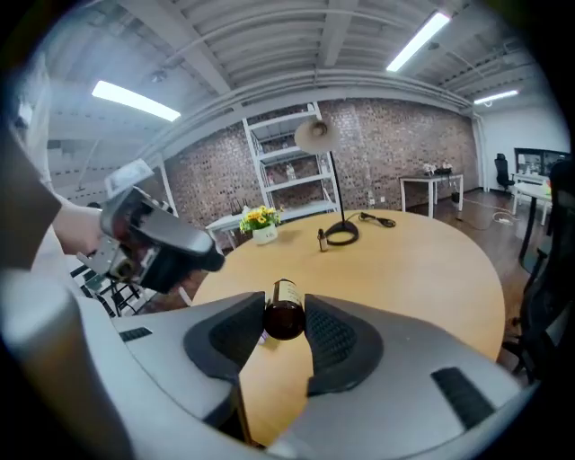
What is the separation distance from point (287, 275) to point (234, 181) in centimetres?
241.7

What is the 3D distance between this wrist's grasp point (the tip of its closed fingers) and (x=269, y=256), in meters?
0.448

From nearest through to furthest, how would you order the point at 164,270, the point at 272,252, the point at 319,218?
the point at 164,270 → the point at 272,252 → the point at 319,218

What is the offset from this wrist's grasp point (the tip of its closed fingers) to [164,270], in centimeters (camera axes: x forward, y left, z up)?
(1.7, 13.5, -0.2)

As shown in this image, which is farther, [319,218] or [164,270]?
[319,218]

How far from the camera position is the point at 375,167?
85.08 inches

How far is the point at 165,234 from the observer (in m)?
0.107

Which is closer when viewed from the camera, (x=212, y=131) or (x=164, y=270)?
(x=164, y=270)

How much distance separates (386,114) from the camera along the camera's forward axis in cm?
182.6

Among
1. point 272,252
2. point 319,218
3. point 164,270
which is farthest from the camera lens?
point 319,218

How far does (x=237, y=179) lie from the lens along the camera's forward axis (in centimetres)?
238.8

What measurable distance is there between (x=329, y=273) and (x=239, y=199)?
95.70 inches

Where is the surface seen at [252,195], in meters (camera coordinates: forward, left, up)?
(2.450, 0.593, 0.543)

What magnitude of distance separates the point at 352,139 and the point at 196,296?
289.0cm

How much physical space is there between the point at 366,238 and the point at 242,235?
250.1 cm

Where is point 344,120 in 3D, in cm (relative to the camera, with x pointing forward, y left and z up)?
(197.7, -108.3, 188.0)

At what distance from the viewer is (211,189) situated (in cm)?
246.4

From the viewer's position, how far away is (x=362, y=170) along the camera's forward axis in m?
2.198

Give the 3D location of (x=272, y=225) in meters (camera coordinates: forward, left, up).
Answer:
(0.714, 0.065, -0.003)

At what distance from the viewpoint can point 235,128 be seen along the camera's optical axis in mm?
2125

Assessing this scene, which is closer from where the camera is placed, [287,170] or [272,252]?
[272,252]

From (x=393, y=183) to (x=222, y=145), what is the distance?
11.168 feet

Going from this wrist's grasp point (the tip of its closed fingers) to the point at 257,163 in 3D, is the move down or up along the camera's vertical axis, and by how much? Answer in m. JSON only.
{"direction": "up", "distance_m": 0.867}

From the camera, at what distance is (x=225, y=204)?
2.534 meters

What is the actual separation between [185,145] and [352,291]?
345.5cm

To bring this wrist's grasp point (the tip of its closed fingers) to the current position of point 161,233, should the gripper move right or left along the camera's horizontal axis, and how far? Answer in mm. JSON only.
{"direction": "left", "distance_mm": 114}

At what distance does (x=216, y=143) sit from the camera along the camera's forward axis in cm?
221.2
